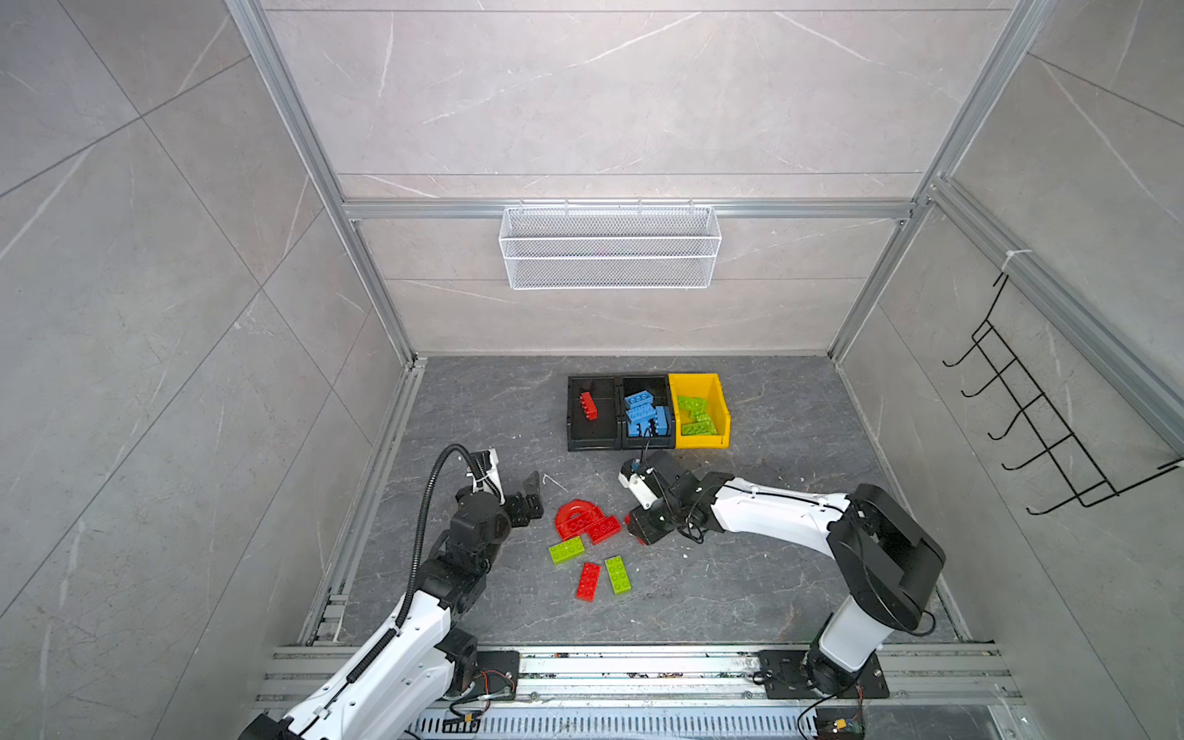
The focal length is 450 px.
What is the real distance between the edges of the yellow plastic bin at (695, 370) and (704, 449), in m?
0.195
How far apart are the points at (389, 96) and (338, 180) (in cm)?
21.3
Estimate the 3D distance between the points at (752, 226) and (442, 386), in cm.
84.3
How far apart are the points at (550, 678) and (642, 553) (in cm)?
26.7
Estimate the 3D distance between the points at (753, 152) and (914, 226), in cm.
39.7
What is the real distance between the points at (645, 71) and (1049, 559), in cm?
101.4
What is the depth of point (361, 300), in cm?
105.6
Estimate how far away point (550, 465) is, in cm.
101.3
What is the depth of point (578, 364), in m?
1.215
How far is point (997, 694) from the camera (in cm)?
73.7
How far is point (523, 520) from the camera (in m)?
0.747
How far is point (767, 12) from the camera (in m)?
0.705
